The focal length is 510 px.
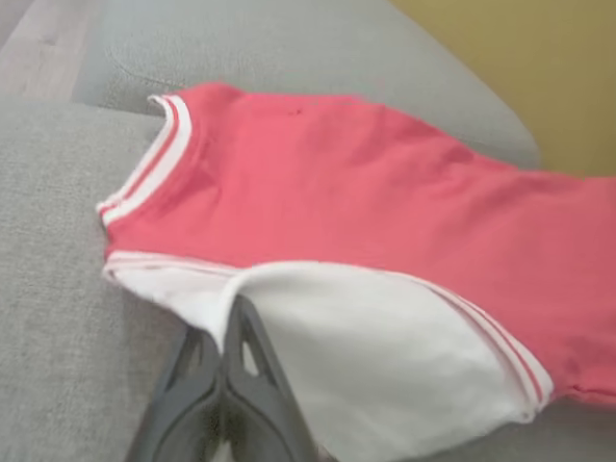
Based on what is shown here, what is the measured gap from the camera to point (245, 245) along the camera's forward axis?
0.752 ft

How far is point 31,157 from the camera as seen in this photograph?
10.10 inches

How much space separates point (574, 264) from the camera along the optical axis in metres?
0.292

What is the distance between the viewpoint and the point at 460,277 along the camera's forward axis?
0.249 metres

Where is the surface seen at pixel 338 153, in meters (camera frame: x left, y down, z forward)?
(-0.018, -0.047, 0.321)

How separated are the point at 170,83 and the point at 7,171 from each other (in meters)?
0.280

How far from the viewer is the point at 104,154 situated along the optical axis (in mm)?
281

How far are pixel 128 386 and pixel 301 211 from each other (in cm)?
12.9

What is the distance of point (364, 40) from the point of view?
2.270 feet

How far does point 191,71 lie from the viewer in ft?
1.686

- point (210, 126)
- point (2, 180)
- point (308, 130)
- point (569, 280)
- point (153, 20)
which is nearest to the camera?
point (2, 180)

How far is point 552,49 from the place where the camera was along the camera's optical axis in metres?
0.757

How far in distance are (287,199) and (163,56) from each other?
12.87 inches

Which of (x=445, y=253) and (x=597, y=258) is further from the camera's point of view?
(x=597, y=258)

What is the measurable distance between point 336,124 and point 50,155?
18.2cm

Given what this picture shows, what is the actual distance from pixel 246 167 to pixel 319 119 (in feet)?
0.267

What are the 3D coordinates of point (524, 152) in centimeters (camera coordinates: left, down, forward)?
(-25.8, -9.4, 67.0)

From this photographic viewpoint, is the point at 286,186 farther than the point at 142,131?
No

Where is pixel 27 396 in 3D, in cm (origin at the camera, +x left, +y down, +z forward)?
(9.1, 5.4, 15.0)

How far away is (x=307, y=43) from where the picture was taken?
62.1 centimetres

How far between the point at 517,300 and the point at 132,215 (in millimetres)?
180

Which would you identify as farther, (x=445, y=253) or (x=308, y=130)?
(x=308, y=130)

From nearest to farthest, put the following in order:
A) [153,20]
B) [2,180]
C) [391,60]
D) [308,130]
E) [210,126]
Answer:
[2,180], [210,126], [308,130], [153,20], [391,60]
